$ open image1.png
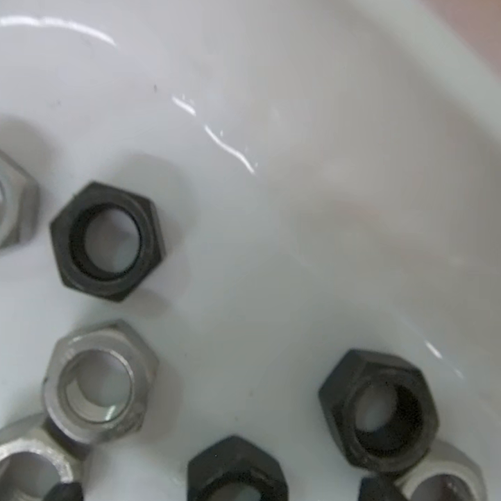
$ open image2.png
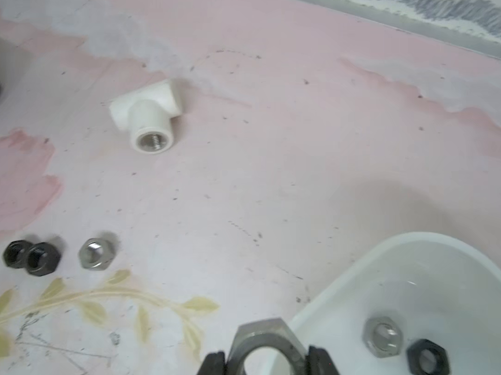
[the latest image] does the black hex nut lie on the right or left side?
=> Right
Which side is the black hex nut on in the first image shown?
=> Left
